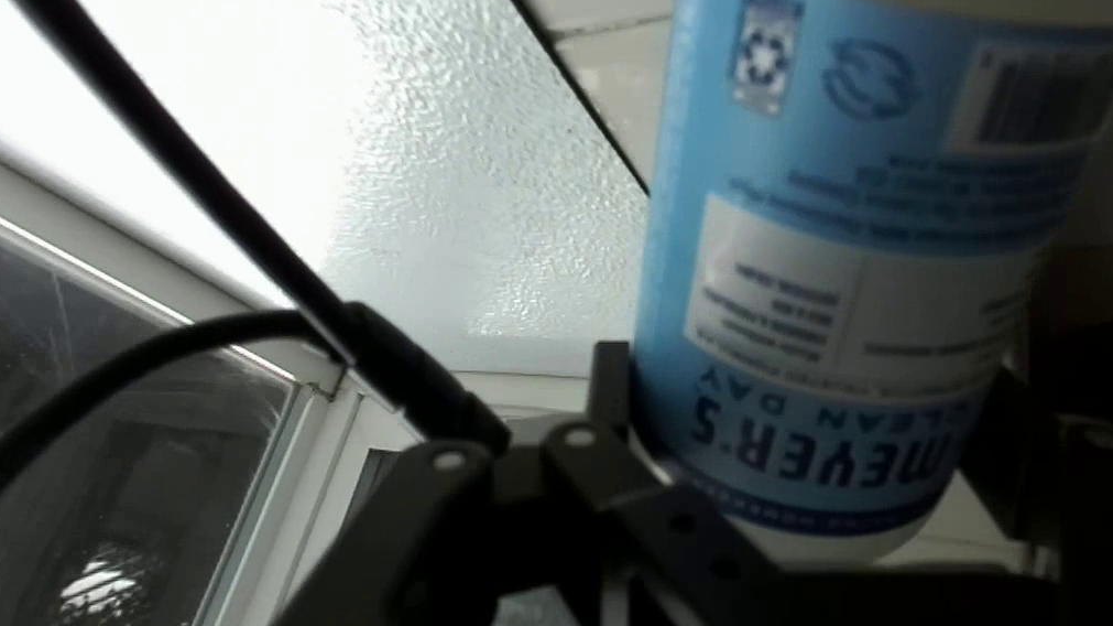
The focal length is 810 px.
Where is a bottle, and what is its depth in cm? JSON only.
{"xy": [859, 171], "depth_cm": 10.2}
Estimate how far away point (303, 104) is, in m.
0.282
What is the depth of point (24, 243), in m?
0.415
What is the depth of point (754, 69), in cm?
10.3
